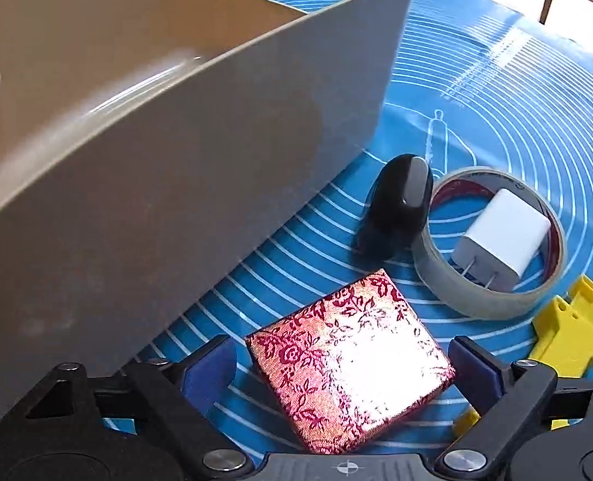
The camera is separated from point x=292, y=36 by 110 millimetres.
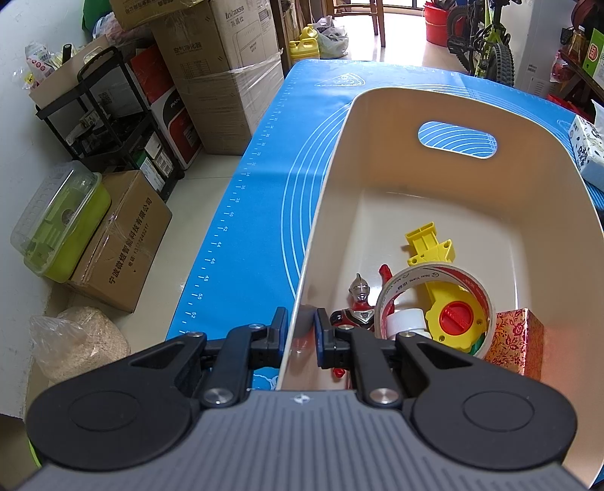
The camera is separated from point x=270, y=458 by 42 millimetres.
